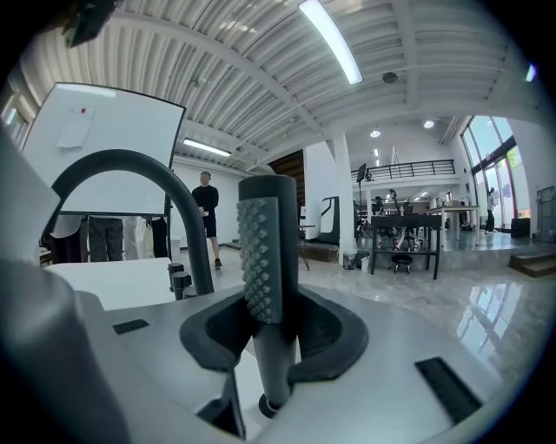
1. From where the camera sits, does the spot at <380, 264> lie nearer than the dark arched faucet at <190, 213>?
no
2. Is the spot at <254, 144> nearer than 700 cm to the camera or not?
yes
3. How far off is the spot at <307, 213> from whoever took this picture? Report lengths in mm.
Looks like 3024 mm.
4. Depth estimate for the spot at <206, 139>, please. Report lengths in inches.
About 110.9 in.
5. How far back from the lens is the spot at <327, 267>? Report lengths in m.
It's 2.156 m away.
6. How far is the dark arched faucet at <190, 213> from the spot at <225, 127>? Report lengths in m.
Just about 3.358 m.
